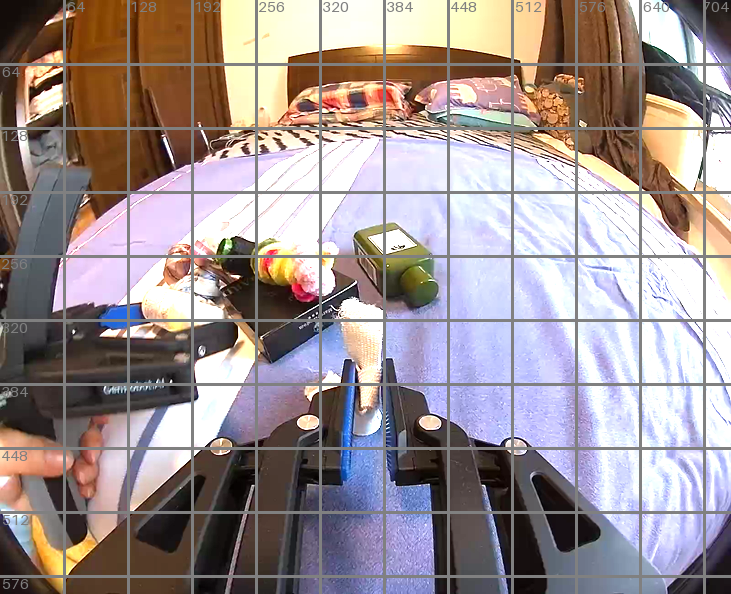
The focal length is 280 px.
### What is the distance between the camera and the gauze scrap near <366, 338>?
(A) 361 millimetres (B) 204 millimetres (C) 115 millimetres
C

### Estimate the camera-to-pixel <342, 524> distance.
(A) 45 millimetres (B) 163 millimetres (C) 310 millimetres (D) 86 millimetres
D

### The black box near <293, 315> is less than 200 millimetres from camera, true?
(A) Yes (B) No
A

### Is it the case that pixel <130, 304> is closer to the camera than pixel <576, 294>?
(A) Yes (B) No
A

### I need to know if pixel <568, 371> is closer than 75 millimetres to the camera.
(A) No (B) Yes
A

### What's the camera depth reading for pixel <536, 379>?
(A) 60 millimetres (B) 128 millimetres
B

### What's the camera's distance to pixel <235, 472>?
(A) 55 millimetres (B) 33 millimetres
A

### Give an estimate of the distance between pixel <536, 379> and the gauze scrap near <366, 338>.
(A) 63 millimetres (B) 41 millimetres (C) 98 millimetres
C

